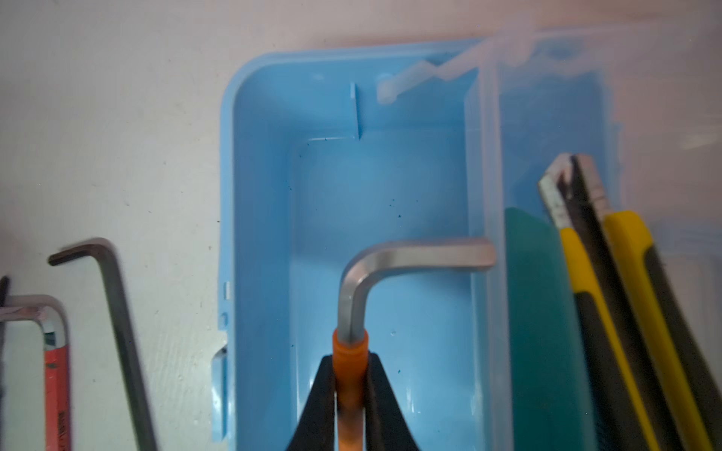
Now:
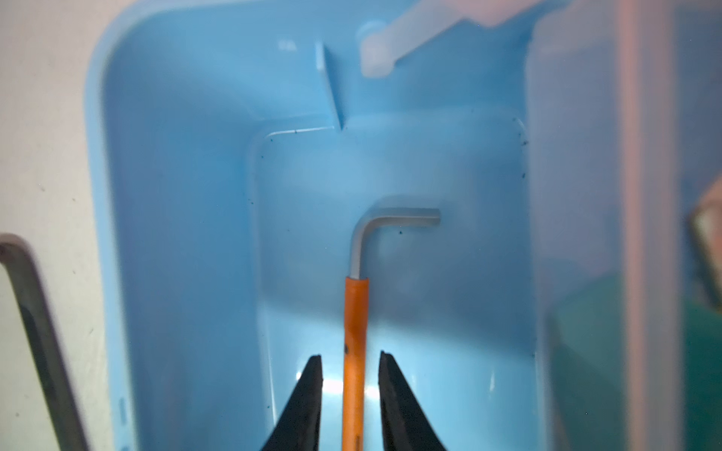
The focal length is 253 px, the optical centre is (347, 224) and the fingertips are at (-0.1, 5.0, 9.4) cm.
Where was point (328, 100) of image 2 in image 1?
[354, 118]
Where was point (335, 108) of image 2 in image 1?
[357, 124]
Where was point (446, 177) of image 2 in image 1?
[421, 172]
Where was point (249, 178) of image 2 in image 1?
[292, 172]
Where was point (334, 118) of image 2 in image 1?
[355, 131]
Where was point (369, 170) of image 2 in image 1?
[373, 166]
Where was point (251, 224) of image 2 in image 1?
[290, 205]
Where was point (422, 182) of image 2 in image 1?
[406, 176]
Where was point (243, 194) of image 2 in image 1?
[289, 183]
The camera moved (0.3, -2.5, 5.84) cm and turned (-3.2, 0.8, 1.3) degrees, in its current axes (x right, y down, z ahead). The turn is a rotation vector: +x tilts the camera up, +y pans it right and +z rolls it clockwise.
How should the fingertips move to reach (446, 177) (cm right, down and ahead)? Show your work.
Same point in image 1: (421, 172)
Lens distortion: small
Without the rotation = (421, 172) rotated by (3.2, -0.8, -1.3) degrees = (417, 156)
Shift in x = 417 - 446 = -29 px
Pixels from centre = 417 - 347 = 70 px
Depth = (focal length · move right - pixels from centre · move ahead) / shift = (253 · 0.3 - 70 · 5.84) / (-29) = (75.9 - 408.8) / (-29) = -332.9 / (-29) = 11.5 cm
Right of the camera = (x - centre x) · depth / focal length = (446 - 347) · 11.5 / 253 = 4.5 cm
Down from the camera = (y - centre y) · depth / focal length = (177 - 224) · 11.5 / 253 = -2.1 cm
Offset = (right, down, depth) - fingertips = (4.5, -2.1, 11.5) - (-0.1, 5.0, 9.4) = (4.6, -7.1, 2.1) cm
Between the fingers? no
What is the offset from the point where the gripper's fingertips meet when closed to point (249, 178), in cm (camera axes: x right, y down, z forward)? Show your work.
Same point in image 1: (292, 172)
Lens distortion: small
Without the rotation = (292, 172) rotated by (3.2, -0.8, -1.3) degrees = (286, 158)
Shift in x = 286 - 249 = 37 px
Pixels from centre = 286 - 347 = -61 px
Depth = (focal length · move right - pixels from centre · move ahead) / shift = (253 · 0.3 - (-61) · 5.84) / 37 = (75.9 - (-356.24)) / 37 = 432.14 / 37 = 11.7 cm
Right of the camera = (x - centre x) · depth / focal length = (249 - 347) · 11.7 / 253 = -4.5 cm
Down from the camera = (y - centre y) · depth / focal length = (178 - 224) · 11.7 / 253 = -2.1 cm
Offset = (right, down, depth) - fingertips = (-4.5, -2.1, 11.7) - (-0.1, 5.0, 9.4) = (-4.4, -7.1, 2.3) cm
Between the fingers? no
